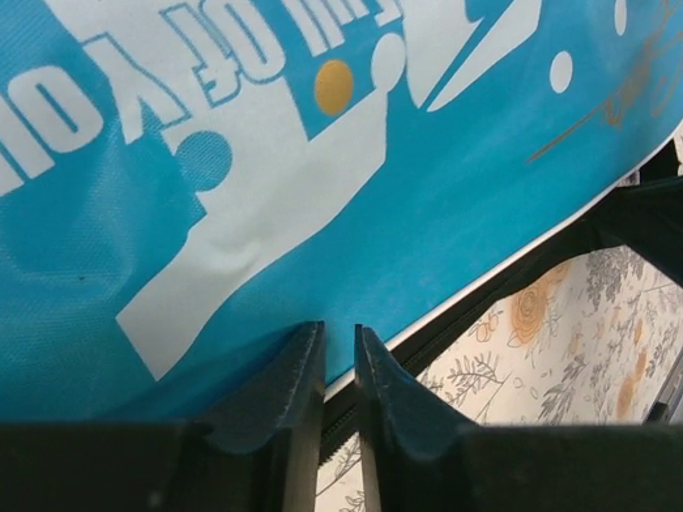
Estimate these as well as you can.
From the camera, how far is the bag at pixel (264, 152) (centimetres)? Reply in plain English.
Somewhere near 11.5 centimeters.
how far away is pixel (425, 335) from the camera in this shot
(Unit: centimetres) Reply in plain English.
Close to 20.5 centimeters.
Give me the range from the camera to pixel (452, 374). (Unit: centimetres) Reply in plain English.
Maybe 22.5 centimeters.
Determine the distance from the bag at pixel (264, 152) to pixel (452, 374). (Unit: centimetres) Reply in plain English.
I'd say 14.9 centimeters.
